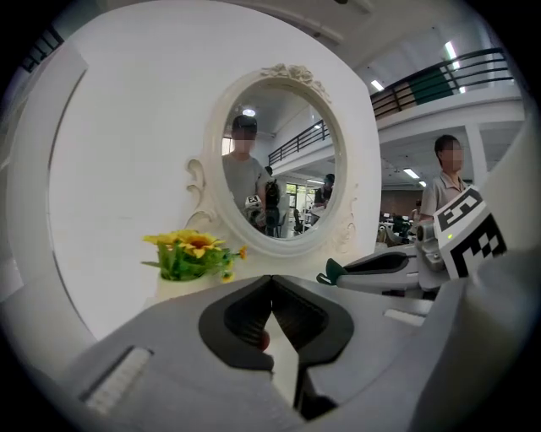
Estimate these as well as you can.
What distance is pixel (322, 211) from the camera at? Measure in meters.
Around 0.479 m.
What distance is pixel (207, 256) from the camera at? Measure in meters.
Around 0.220 m.
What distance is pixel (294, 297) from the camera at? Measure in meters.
Around 0.074 m.
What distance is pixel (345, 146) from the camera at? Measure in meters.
Around 0.435 m.
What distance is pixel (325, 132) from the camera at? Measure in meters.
Around 0.442 m.
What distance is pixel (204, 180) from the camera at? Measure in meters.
Around 0.283 m.
